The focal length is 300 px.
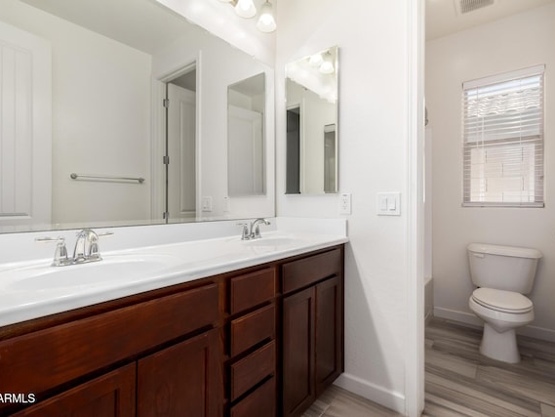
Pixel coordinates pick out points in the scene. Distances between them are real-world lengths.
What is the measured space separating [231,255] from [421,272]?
102cm

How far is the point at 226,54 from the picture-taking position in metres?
1.80

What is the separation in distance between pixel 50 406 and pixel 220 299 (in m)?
0.48

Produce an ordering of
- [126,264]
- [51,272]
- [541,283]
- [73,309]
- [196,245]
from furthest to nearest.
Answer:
[541,283] > [196,245] > [126,264] > [51,272] > [73,309]

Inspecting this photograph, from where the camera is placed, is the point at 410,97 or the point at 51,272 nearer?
the point at 51,272

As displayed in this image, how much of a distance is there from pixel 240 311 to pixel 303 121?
1328 mm

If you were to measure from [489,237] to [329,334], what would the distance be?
1750 mm

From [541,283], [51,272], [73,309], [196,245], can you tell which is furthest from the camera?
[541,283]

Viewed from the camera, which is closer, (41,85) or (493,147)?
(41,85)

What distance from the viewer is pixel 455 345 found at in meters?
2.19

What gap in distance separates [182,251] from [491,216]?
7.99 feet

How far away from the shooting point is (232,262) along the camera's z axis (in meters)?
1.00

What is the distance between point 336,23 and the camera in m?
1.77

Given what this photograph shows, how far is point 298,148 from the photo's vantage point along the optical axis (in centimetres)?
198

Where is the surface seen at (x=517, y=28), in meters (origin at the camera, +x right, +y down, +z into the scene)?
(1.87, -1.40, 2.31)

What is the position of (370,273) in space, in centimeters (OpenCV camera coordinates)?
(51, 36, 164)

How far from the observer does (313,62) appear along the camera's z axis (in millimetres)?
1877

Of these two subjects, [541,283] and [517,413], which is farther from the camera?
[541,283]

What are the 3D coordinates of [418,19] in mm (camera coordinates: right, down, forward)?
(704, -941, 1471)

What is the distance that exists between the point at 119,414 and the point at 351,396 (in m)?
1.33

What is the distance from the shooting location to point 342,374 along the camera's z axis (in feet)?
5.62

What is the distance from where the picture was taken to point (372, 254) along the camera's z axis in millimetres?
1628

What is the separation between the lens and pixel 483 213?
8.03ft
